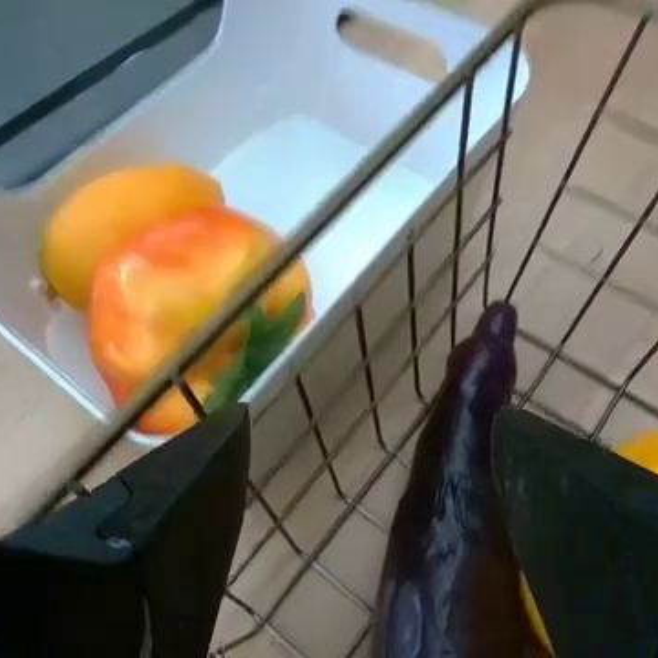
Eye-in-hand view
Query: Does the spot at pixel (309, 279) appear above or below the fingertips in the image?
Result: above
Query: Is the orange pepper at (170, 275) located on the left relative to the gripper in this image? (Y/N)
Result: Y
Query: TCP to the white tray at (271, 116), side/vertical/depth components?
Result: left by 35 millimetres, then up by 58 millimetres, then forward by 242 millimetres
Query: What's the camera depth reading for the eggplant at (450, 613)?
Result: ~152 millimetres
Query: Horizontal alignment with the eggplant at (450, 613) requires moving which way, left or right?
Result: right
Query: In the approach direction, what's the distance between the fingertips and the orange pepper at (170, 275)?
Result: ~81 millimetres
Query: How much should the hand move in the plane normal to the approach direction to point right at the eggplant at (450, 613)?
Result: right by 24 millimetres, then down by 64 millimetres
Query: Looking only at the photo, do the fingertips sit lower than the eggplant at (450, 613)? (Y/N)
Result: N
